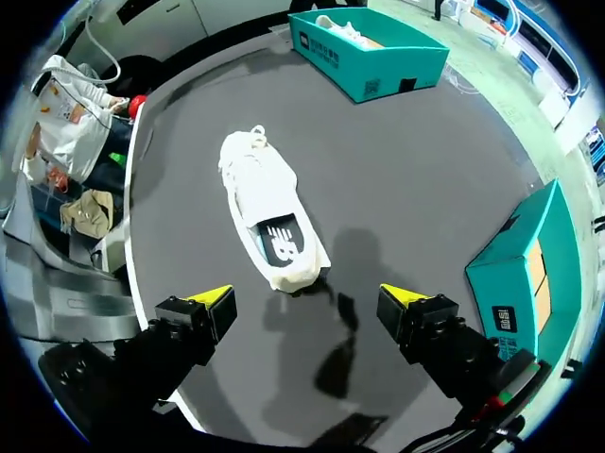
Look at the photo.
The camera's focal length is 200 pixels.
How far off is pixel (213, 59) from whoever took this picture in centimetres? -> 55.0 centimetres
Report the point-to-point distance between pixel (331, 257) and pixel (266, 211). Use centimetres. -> 12.5 centimetres
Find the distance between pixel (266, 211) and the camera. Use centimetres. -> 22.9 centimetres
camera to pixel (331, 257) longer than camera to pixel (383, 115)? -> no
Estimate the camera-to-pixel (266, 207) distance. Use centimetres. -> 23.0 centimetres
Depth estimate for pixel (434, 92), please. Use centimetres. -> 39.1 centimetres
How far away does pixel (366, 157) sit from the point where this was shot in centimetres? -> 34.2 centimetres
